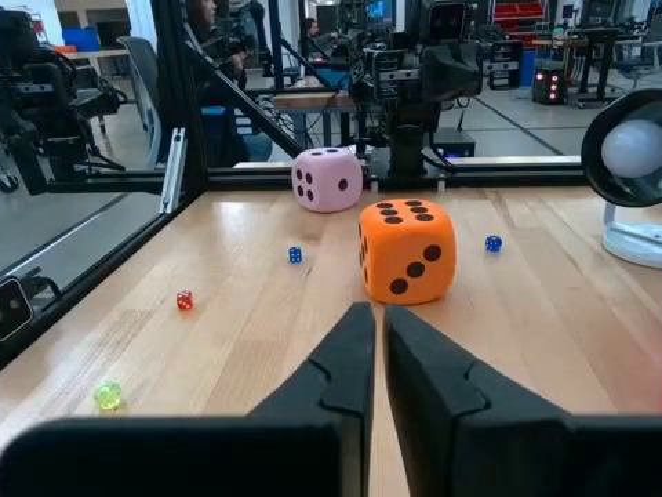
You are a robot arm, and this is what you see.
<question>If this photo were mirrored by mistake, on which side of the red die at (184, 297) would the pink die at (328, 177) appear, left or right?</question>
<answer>left</answer>
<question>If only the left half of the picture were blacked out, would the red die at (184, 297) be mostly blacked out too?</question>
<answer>yes</answer>
